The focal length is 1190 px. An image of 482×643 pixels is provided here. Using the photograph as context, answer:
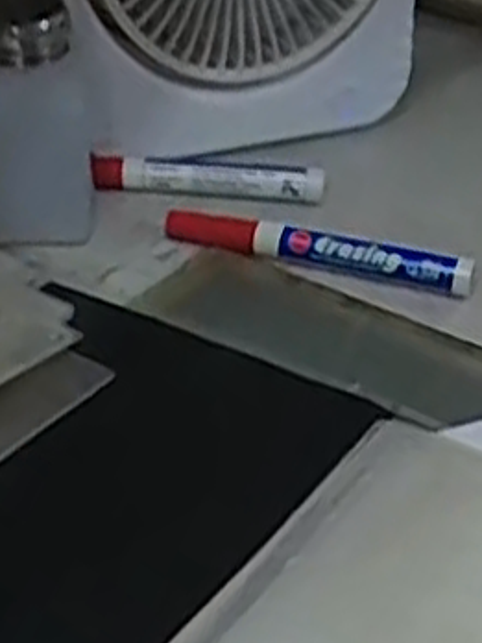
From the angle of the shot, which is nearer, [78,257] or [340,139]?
[78,257]

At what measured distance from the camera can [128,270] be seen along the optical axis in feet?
1.76

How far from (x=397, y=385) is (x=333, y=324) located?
0.05 m

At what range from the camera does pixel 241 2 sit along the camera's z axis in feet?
1.98

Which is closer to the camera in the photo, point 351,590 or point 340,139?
point 351,590

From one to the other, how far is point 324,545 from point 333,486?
0.093 ft

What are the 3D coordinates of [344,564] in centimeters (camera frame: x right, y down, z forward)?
(3.0, 7.2, 34.7)

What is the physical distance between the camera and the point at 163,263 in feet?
1.77

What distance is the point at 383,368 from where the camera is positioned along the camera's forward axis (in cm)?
48.4

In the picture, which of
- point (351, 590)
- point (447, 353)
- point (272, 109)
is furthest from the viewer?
point (272, 109)

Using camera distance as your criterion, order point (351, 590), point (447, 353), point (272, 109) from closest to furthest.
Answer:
point (351, 590) < point (447, 353) < point (272, 109)

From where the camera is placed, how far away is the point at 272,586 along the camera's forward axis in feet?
1.12

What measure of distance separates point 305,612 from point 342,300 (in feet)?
0.71

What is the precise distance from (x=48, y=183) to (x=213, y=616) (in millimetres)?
267

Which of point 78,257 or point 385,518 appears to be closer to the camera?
point 385,518

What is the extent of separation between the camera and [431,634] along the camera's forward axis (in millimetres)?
322

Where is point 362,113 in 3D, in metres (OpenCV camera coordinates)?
(0.065, -0.111, 0.645)

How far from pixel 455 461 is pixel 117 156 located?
0.27m

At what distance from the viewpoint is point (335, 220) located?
59.2cm

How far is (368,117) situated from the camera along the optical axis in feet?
2.12

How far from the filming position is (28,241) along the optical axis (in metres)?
0.55

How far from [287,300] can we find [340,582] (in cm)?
20.1

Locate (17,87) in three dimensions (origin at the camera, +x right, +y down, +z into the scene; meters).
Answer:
(-0.096, -0.100, 0.518)
